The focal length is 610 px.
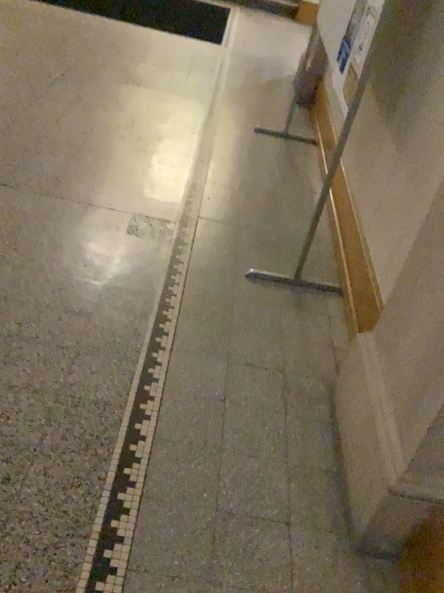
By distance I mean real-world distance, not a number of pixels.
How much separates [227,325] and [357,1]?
1.63 m

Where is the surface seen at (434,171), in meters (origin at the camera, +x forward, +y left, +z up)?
(1.95, -0.69, 0.40)

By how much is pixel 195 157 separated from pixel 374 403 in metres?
2.13

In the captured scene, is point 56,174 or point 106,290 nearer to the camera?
point 106,290

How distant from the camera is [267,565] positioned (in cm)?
151

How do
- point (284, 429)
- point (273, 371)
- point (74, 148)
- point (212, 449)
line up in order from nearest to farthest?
point (212, 449), point (284, 429), point (273, 371), point (74, 148)

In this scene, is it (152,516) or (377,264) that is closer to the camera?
(152,516)

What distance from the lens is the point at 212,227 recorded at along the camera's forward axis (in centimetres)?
284

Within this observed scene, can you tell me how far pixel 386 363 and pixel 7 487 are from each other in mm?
1057

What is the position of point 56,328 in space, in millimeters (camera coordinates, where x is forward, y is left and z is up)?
(2059, 554, -106)

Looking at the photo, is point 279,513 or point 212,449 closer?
point 279,513

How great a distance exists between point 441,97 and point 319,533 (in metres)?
1.47

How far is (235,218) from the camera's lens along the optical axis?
2963 millimetres

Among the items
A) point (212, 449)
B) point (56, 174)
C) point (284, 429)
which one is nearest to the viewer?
point (212, 449)

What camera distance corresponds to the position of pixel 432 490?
4.85 feet

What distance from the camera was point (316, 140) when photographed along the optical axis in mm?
3967

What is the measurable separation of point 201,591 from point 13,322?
1.07 metres

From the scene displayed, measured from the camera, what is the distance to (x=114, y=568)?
1.41 meters

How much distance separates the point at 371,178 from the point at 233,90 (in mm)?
2226

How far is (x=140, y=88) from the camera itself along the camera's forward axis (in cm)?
422

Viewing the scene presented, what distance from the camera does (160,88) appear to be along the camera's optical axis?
4.32 metres

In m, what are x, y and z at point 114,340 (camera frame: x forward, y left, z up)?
(2.07, 0.36, -0.15)

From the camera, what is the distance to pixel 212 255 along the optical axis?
8.64 feet
